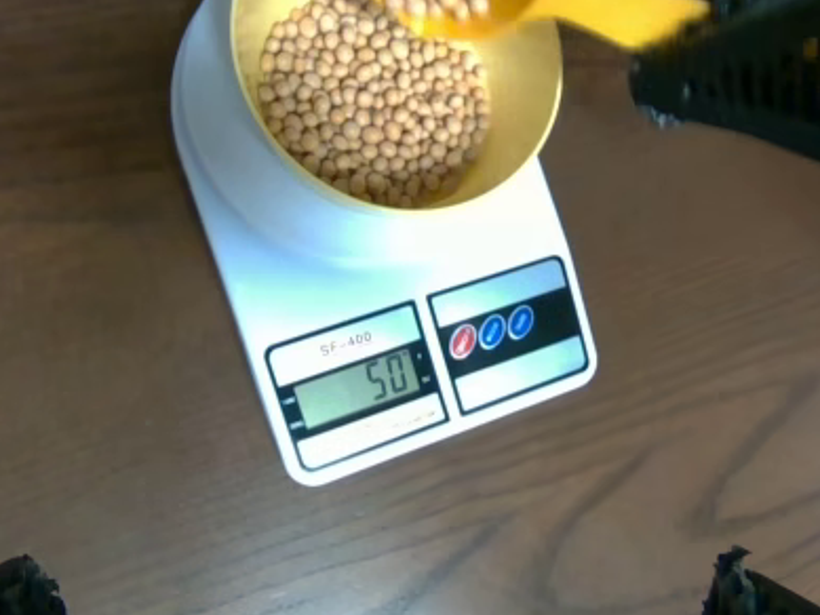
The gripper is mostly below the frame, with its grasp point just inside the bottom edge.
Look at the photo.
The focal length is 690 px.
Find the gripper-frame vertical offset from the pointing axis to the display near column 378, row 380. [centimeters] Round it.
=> It's 6 centimeters down.
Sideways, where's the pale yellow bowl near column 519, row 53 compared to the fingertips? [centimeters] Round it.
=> My estimate is 5 centimeters right.
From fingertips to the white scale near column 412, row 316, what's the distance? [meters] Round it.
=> 0.21 meters.
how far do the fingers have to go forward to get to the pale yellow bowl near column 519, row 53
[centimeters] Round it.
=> Roughly 22 centimeters.
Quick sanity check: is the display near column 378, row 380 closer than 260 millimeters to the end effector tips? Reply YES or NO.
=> YES.
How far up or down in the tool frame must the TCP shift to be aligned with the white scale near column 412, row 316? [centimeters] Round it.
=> You'd move 4 centimeters down.
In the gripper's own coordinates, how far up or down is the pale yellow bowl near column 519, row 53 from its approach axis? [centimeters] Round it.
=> It's 6 centimeters up in the gripper's frame.
